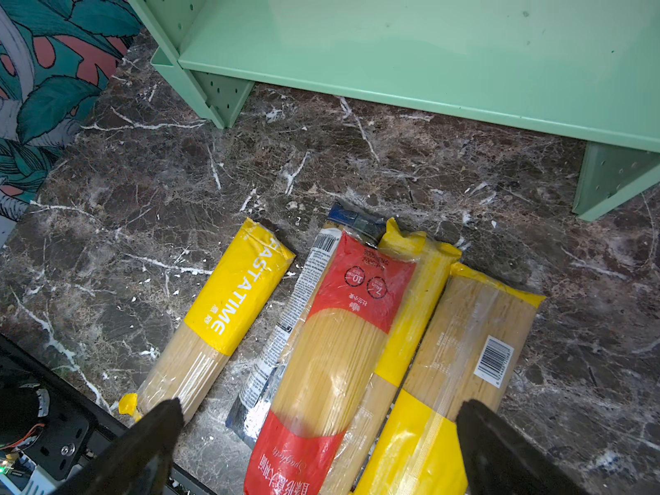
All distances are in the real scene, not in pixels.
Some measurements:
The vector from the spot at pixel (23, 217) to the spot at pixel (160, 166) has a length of 285mm.
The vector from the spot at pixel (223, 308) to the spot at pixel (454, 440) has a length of 271mm.
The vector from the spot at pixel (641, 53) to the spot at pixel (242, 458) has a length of 506mm.
